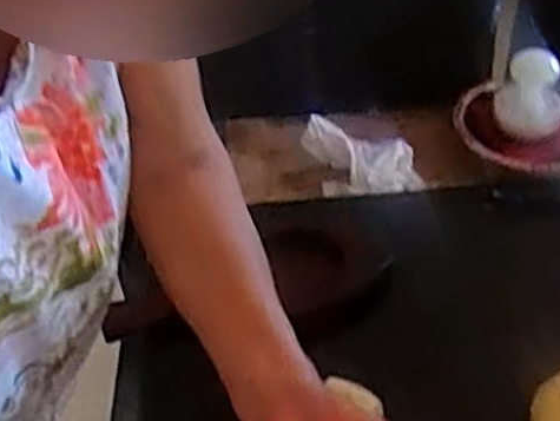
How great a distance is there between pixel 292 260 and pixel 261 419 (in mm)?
338

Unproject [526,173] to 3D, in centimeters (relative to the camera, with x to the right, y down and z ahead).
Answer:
(28.8, -4.3, 96.7)

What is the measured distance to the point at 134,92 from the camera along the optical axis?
23.97 inches

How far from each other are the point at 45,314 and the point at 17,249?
6.9 cm

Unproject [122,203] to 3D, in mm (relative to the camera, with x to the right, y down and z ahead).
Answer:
(-115, -4, 640)

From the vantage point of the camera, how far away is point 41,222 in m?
0.509

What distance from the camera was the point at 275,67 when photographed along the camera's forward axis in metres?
1.187

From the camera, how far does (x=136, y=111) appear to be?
623 mm

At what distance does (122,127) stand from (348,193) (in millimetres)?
452

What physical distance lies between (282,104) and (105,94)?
67.7cm

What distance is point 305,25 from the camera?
1.123m

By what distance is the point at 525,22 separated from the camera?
1.242 meters

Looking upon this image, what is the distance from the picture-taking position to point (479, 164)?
3.534 feet

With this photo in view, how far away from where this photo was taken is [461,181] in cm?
103.4

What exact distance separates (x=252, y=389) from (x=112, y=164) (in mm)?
186

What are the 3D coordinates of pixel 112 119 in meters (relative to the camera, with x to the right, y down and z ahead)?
(-0.111, -0.060, 0.588)

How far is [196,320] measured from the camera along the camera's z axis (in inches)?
24.26

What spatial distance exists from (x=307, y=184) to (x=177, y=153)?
435 mm
